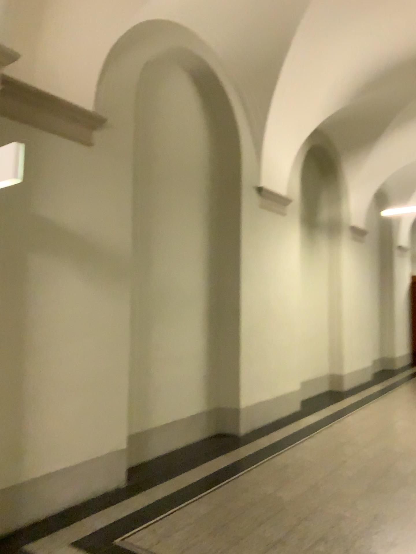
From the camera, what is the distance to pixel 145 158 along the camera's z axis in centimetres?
473

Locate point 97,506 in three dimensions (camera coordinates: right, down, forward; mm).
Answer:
(-832, 1727, 3490)

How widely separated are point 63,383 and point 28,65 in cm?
231

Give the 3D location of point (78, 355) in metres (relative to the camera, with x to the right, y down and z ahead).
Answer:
(-1.01, 0.62, 3.62)

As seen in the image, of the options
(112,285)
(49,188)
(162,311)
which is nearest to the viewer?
(49,188)

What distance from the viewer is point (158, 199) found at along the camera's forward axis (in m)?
4.81

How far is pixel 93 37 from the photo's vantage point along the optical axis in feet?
12.3

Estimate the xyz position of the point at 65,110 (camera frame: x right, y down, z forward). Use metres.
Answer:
(-1.09, -1.25, 3.54)

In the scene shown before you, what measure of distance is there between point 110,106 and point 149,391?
2694 millimetres

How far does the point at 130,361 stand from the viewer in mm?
4434

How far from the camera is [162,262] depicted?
4852 millimetres

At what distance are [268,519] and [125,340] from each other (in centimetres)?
180

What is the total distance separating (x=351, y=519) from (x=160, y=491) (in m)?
1.47

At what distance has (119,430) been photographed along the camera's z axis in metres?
3.93

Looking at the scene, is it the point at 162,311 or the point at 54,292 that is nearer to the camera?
the point at 54,292

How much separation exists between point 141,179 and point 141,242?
0.63 metres

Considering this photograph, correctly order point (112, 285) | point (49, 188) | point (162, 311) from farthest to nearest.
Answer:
point (162, 311)
point (112, 285)
point (49, 188)

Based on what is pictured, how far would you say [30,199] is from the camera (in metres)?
3.31

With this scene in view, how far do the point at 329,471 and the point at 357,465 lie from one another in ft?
1.18

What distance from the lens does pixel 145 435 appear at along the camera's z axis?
15.0 feet

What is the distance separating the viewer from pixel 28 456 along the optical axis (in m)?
3.24

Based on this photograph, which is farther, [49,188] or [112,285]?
[112,285]

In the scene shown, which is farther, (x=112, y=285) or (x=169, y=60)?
(x=169, y=60)
